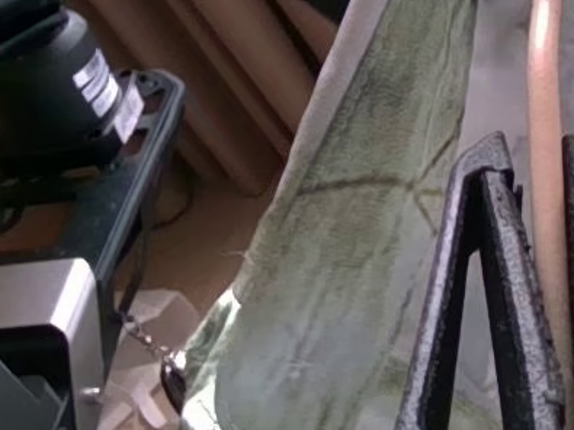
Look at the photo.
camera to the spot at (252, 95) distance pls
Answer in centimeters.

169.1

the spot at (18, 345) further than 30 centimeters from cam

yep

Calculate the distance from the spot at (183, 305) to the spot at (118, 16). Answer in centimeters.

49.5

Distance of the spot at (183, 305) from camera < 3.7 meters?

yep

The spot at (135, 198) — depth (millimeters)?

682

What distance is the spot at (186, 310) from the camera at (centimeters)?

157.8

